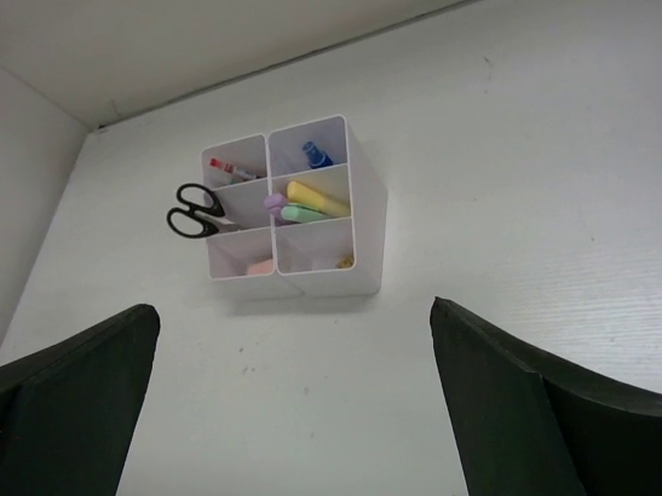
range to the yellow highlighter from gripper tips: 37.0 cm
